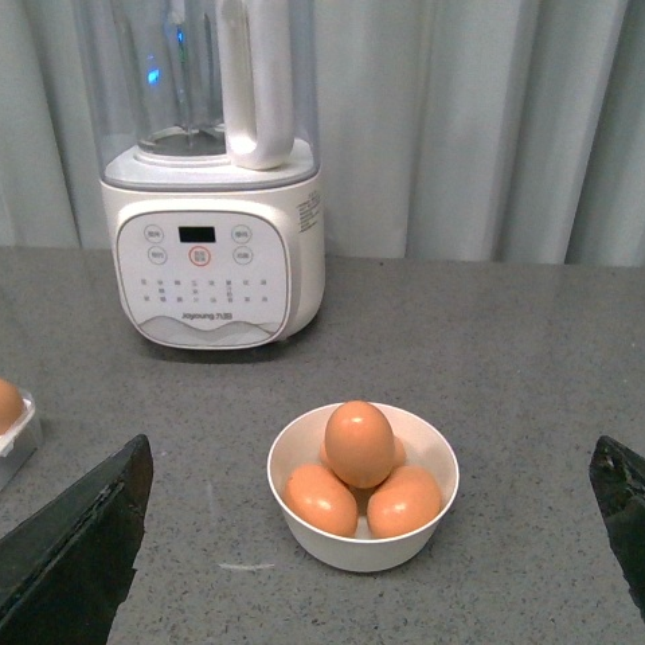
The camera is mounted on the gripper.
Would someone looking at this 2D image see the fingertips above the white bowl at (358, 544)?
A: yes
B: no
A

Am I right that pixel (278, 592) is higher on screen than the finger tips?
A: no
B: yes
A

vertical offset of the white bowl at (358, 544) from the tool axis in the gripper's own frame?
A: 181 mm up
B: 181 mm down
B

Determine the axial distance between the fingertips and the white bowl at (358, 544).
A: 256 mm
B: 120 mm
B

